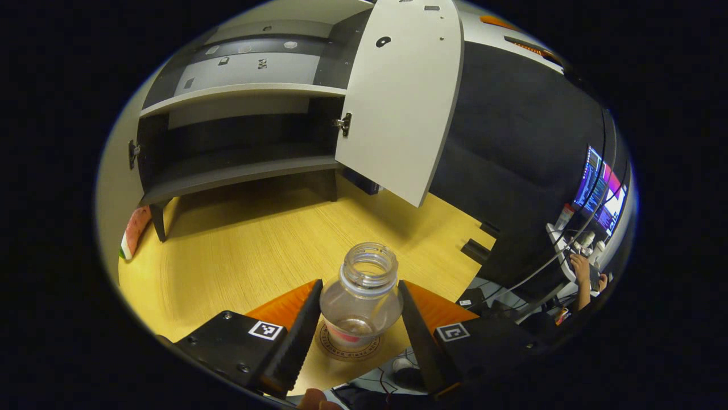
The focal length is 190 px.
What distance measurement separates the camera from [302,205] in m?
0.45

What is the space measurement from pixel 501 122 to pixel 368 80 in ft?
2.73

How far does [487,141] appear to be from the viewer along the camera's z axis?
2.437 feet

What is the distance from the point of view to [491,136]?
719 millimetres

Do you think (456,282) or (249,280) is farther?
(456,282)

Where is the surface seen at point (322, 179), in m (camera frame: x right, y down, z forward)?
(-0.114, -0.092, 0.493)

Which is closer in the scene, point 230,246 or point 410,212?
point 230,246

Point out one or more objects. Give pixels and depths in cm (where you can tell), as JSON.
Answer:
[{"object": "wooden table", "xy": [239, 256], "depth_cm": 27.2}, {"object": "cabinet", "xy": [239, 142], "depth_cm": 42.4}, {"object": "round coaster", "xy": [348, 348]}, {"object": "monitor", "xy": [596, 195]}, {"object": "clear bottle", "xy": [361, 302]}]

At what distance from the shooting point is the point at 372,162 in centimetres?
32.1

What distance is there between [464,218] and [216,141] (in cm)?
80.8

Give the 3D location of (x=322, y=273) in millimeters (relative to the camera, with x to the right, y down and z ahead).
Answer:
(-69, 126, 285)

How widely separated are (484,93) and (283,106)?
1.02 m

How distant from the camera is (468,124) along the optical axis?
799 mm

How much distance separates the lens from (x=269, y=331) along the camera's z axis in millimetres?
64

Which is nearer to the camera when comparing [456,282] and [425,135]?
[425,135]

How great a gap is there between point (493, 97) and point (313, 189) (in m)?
1.07

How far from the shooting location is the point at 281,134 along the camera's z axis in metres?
0.50

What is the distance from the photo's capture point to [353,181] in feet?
1.93
